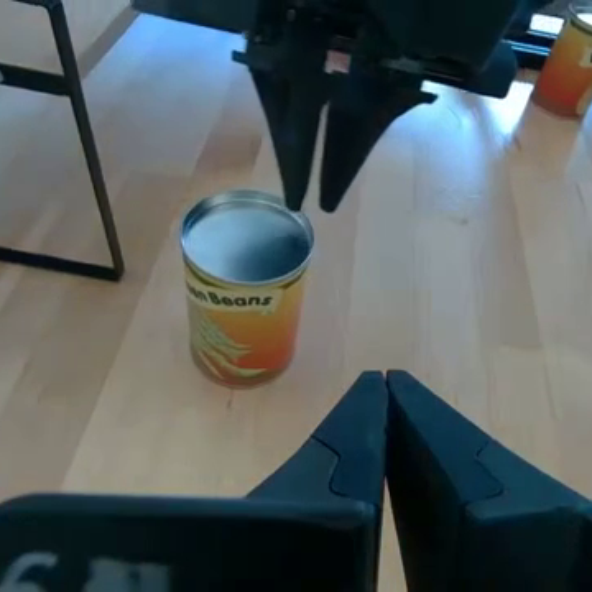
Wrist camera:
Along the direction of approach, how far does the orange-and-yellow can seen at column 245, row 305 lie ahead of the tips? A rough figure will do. 6in
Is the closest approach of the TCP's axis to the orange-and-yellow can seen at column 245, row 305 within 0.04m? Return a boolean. false
